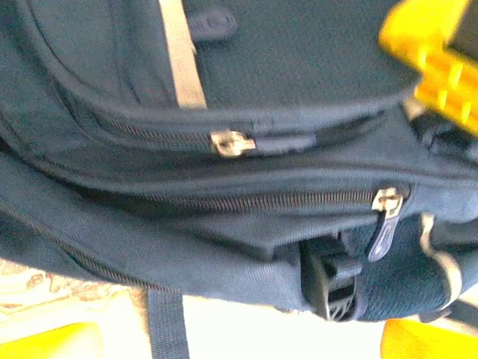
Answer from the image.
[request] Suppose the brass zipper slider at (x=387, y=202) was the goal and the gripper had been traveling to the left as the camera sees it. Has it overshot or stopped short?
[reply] Overshot.
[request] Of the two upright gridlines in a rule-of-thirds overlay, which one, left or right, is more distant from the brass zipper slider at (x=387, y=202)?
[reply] Left.
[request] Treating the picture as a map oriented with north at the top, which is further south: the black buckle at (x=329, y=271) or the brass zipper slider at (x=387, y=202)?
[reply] The black buckle.
